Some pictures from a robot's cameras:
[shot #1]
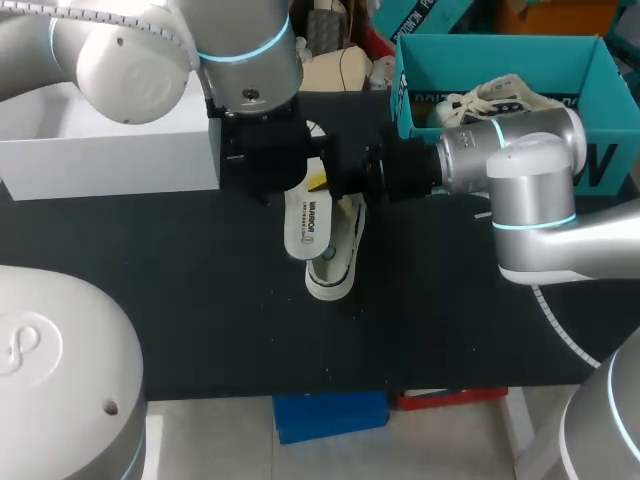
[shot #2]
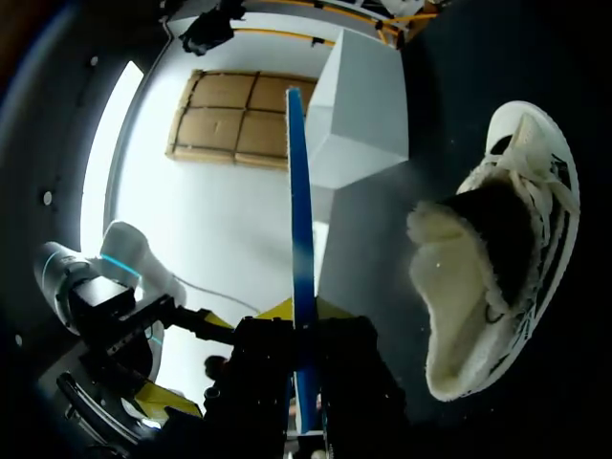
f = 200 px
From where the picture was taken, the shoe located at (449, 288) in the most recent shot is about 0.1 m away.
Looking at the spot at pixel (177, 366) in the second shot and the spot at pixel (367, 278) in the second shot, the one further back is the spot at pixel (177, 366) in the second shot.
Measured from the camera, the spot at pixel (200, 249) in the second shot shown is 1.4 m away.
